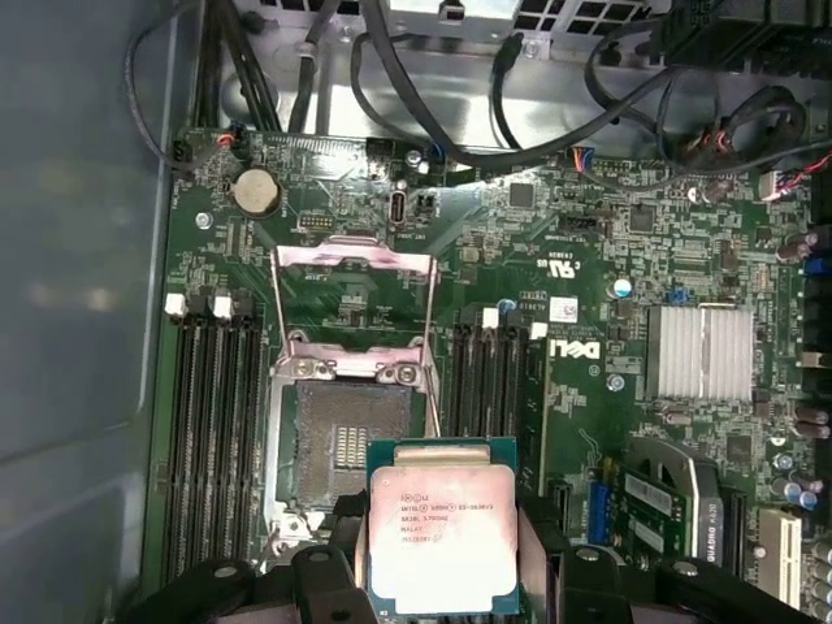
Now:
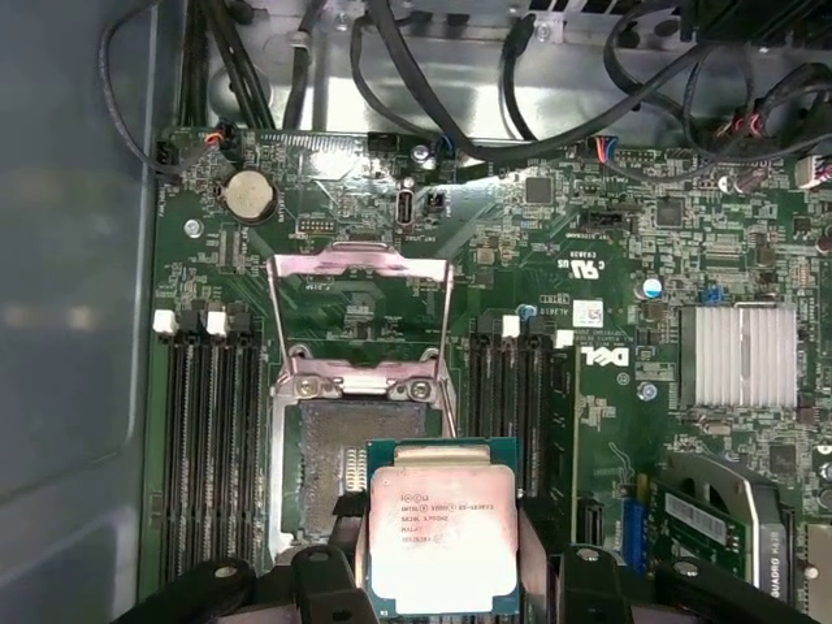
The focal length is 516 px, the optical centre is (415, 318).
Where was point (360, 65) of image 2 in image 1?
[360, 77]
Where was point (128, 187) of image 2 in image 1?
[145, 182]
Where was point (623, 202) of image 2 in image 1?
[599, 208]
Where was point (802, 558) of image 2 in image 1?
[753, 540]
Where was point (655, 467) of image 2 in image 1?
[621, 453]
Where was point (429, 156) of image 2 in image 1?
[422, 161]
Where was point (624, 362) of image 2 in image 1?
[595, 355]
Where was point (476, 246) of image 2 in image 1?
[462, 244]
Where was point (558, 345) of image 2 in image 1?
[533, 336]
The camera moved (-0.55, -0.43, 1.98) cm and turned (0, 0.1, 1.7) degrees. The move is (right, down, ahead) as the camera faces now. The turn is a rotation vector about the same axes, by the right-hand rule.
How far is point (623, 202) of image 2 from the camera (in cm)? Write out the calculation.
In image 1: (599, 208)
Lens distortion: small
Without the rotation = (599, 208) rotated by (0, -0.1, -1.7) degrees = (595, 203)
Shift in x = 595 - 623 = -28 px
Pixels from centre = 595 - 415 = 180 px
Depth = (focal length × move right - pixels from centre × move ahead) / shift = (516 × (-0.55) - 180 × 1.98) / (-28) = (-283.8 - 356.4) / (-28) = -640.2 / (-28) = 22.9 cm
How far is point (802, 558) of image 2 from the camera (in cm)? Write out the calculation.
In image 1: (753, 540)
Lens distortion: small
Without the rotation = (753, 540) rotated by (0, -0.1, -1.7) degrees = (758, 530)
Shift in x = 758 - 802 = -44 px
Pixels from centre = 758 - 415 = 343 px
Depth = (focal length × move right - pixels from centre × move ahead) / shift = (516 × (-0.55) - 343 × 1.98) / (-44) = (-283.8 - 679.14) / (-44) = -962.94 / (-44) = 21.9 cm
